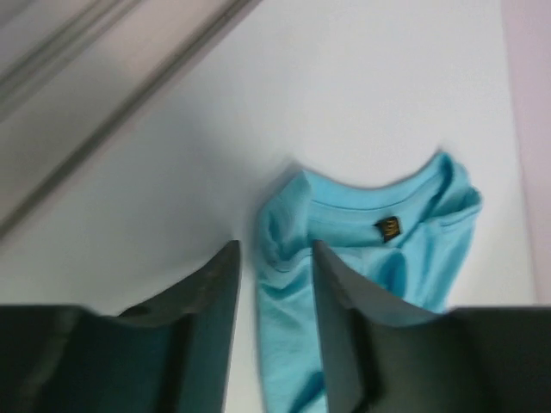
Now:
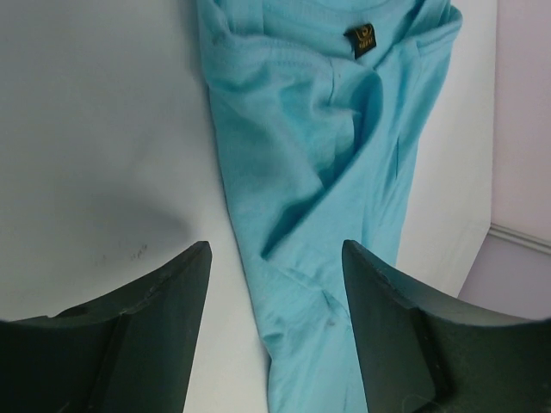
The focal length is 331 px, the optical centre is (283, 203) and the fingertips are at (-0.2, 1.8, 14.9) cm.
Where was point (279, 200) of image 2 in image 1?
[307, 369]
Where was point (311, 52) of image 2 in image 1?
[343, 250]
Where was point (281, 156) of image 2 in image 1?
[312, 336]
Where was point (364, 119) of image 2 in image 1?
[390, 290]
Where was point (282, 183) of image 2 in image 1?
[310, 357]
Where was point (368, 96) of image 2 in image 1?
[393, 271]
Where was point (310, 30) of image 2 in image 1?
[345, 227]
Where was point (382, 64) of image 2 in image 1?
[408, 240]
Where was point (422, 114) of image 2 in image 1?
[448, 277]
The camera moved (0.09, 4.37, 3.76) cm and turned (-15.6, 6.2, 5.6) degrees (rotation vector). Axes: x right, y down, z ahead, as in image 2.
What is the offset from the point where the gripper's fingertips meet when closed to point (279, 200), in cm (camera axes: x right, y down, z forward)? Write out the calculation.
In image 1: (307, 369)
Lens distortion: small
Corrected for the turn = (307, 369) rotated by (15.6, -6.2, -5.6) degrees = (281, 266)
Shift in y = 266 - 200 = 66 px
Pixels from centre = 266 - 203 = 63 px
Depth = (focal length * move down - pixels from centre * move ahead) / shift = (331 * 4.37 - 63 * 3.76) / 66 = (1446.47 - 236.88) / 66 = 1209.59 / 66 = 18.3 cm
Right of the camera = (x - centre x) * depth / focal length = (279 - 283) * 18.3 / 331 = -0.2 cm
Down from the camera = (y - centre y) * depth / focal length = (200 - 203) * 18.3 / 331 = -0.2 cm
Offset = (right, down, depth) - fingertips = (-0.2, -0.2, 18.3) - (-0.2, 1.8, 14.9) = (0.0, -2.0, 3.4) cm
Would the fingertips close on that exact spot? no
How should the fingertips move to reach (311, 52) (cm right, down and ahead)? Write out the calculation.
In image 1: (343, 250)
Lens distortion: small
Corrected for the turn = (343, 250) rotated by (15.6, -6.2, -5.6) degrees = (306, 155)
Shift in y = 155 - 52 = 103 px
Pixels from centre = 155 - 203 = -48 px
Depth = (focal length * move down - pixels from centre * move ahead) / shift = (331 * 4.37 - (-48) * 3.76) / 103 = (1446.47 - (-180.48)) / 103 = 1626.95 / 103 = 15.8 cm
Right of the camera = (x - centre x) * depth / focal length = (311 - 283) * 15.8 / 331 = 1.3 cm
Down from the camera = (y - centre y) * depth / focal length = (52 - 203) * 15.8 / 331 = -7.2 cm
Offset = (right, down, depth) - fingertips = (1.3, -7.2, 15.8) - (-0.2, 1.8, 14.9) = (1.5, -9.0, 0.9) cm
Would the fingertips close on that exact spot? no
